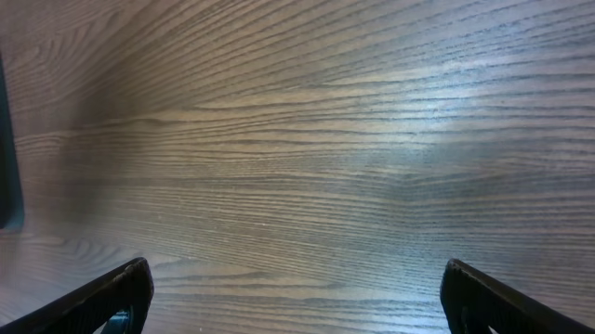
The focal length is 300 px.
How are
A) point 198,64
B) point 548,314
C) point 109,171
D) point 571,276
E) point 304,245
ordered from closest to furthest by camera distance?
point 548,314
point 571,276
point 304,245
point 198,64
point 109,171

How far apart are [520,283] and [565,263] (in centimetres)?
2.7

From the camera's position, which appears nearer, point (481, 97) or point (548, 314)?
point (548, 314)

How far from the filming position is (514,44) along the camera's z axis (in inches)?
6.99

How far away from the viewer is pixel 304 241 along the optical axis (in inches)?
10.22

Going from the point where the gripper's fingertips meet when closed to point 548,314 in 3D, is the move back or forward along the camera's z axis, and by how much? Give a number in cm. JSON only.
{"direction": "back", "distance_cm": 3.4}

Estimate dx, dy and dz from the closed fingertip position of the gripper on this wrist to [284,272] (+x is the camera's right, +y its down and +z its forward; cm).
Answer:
(-0.9, 6.2, 17.8)

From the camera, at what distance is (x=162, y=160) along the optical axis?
33.1cm

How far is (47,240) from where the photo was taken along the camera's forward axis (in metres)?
0.479

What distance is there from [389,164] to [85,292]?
0.633ft

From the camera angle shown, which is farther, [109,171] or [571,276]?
[109,171]

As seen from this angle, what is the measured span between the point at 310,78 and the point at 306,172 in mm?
76

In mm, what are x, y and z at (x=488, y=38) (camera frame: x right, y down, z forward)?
(119, -78, 183)

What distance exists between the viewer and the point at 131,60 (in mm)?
336

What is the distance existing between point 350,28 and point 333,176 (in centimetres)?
11.2

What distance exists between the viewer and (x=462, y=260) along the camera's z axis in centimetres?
20.4

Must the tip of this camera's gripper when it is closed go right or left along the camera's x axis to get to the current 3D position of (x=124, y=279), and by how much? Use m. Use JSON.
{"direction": "left", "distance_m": 0.046}

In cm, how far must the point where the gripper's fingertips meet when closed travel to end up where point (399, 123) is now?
15.4

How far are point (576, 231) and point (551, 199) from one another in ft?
0.072

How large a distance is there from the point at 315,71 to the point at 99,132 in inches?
11.88

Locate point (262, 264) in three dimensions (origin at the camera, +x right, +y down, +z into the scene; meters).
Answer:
(-0.030, 0.094, 0.283)

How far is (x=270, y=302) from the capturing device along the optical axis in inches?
11.17

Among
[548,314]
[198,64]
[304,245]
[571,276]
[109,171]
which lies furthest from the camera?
[109,171]

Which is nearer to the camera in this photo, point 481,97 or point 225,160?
point 481,97

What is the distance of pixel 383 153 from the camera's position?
220mm

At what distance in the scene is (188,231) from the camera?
1.064ft

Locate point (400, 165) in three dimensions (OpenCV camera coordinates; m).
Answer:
(0.076, 0.000, 0.216)
